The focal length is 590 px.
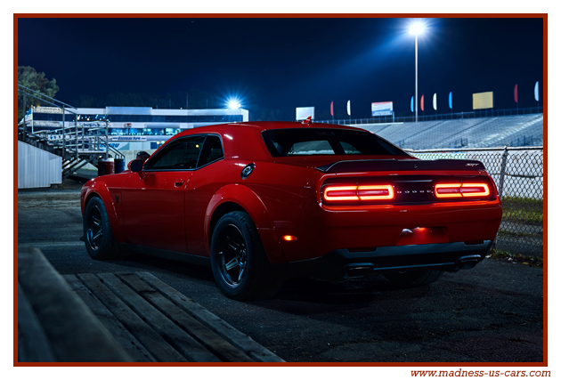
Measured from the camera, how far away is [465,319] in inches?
179

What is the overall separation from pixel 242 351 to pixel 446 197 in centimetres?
207

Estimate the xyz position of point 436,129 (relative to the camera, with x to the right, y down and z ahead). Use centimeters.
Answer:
(1758, -681, 6662)

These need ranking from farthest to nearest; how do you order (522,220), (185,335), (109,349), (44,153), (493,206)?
1. (44,153)
2. (522,220)
3. (493,206)
4. (185,335)
5. (109,349)

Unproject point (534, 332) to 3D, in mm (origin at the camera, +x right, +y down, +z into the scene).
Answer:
(1808, 1013, 4211)

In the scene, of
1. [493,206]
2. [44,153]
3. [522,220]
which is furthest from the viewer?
[44,153]

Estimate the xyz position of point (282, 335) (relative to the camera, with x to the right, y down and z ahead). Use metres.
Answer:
(0.02, 1.00, 4.09)

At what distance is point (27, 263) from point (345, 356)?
1919 mm

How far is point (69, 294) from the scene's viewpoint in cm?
265

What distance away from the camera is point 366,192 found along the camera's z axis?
431 centimetres

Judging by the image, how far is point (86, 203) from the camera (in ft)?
24.4

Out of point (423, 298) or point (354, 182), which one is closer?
point (354, 182)

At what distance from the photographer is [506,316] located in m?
4.65

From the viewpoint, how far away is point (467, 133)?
60.7 meters

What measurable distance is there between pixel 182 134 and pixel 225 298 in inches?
73.3

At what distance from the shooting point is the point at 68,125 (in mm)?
32531

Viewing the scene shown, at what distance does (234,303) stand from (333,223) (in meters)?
1.32

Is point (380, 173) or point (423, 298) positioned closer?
point (380, 173)

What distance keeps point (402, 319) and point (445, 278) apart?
1.83m

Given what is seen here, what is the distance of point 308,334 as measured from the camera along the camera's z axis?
4117 millimetres

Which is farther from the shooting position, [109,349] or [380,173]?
[380,173]

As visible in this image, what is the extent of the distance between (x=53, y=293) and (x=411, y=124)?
75273 mm

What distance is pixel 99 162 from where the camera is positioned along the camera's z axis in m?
24.5
